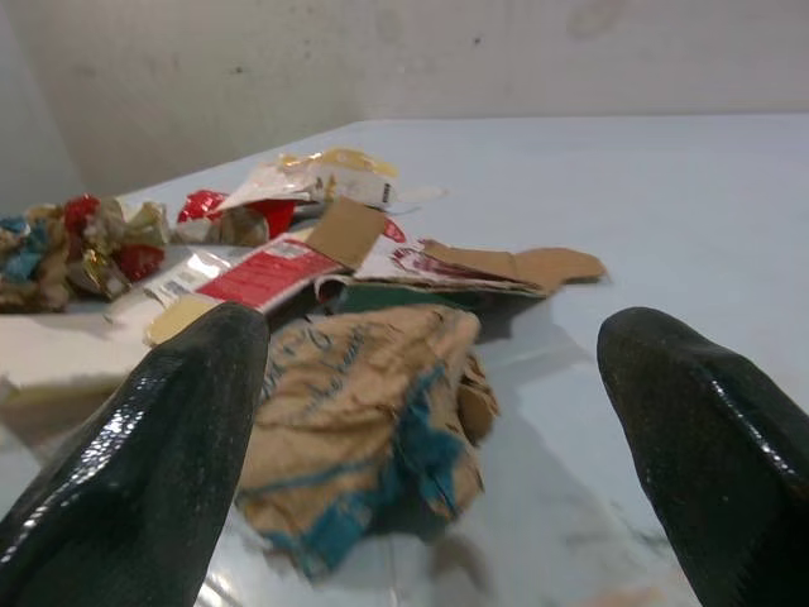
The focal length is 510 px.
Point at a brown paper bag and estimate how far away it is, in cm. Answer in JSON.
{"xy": [367, 406], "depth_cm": 17.9}
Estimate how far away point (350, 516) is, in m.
0.163
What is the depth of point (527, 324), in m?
0.276
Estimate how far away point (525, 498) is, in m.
0.178
